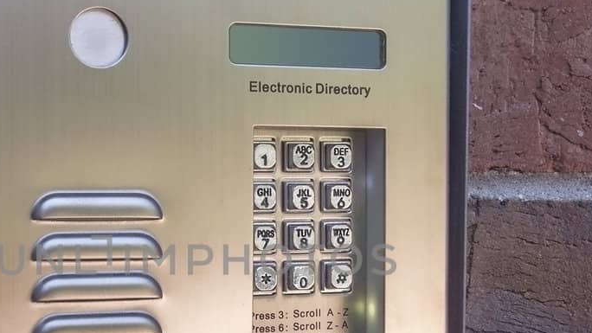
Question: In this picture, how far from the camera is the intercom panel near (x=182, y=123)?
Answer: 62.0cm.

Question: What's the z-distance of the metal keypad near (x=304, y=214) from the camera?
Answer: 64.6cm.

Question: Any idea how far the intercom panel near (x=182, y=123) is from the surface at (x=339, y=62)?
Answer: 6.9cm.

Question: What's the camera's distance to the surface at (x=339, y=62)?
Answer: 63.9cm.

Question: Find the depth of the surface at (x=152, y=169).
Answer: 61.6cm.

Question: Tell me the distance from the viewpoint to the surface at (x=43, y=203).
Answer: 60.1cm.

Question: Under 100cm from the camera, the surface at (x=421, y=44)? True or false?
Answer: True.

